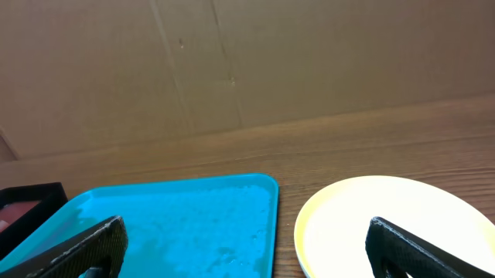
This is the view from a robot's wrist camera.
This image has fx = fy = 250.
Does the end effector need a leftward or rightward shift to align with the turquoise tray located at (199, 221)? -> Left, that's it.
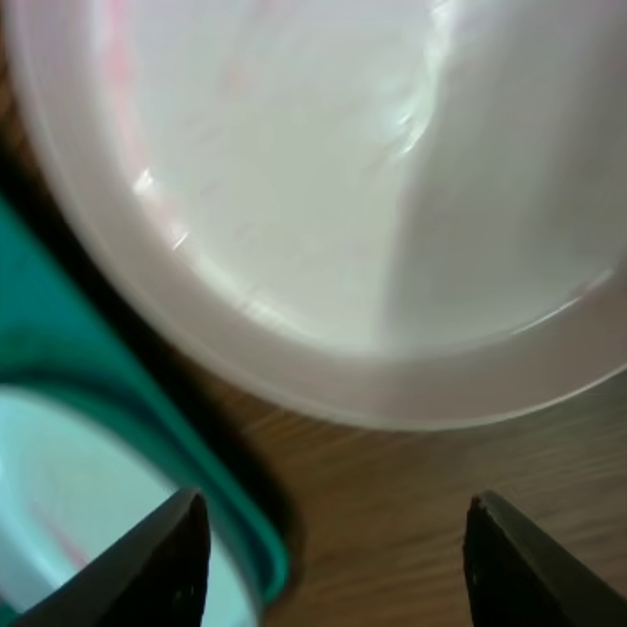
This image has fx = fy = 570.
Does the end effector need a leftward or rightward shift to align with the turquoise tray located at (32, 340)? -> Left, that's it.
